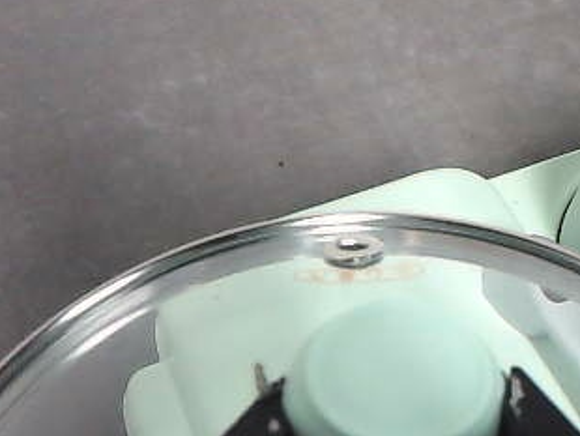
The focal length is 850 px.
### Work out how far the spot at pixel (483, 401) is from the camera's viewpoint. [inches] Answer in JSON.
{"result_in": 4.0}

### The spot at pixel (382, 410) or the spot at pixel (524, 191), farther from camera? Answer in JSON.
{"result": "spot at pixel (524, 191)"}

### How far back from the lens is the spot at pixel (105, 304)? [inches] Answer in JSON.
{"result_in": 6.6}

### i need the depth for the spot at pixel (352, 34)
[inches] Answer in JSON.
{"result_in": 22.2}

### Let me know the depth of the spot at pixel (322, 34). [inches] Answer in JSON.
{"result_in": 22.2}

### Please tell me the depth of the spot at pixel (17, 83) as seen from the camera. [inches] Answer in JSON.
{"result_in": 20.9}

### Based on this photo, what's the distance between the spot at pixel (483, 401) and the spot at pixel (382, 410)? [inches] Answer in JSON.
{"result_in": 0.5}

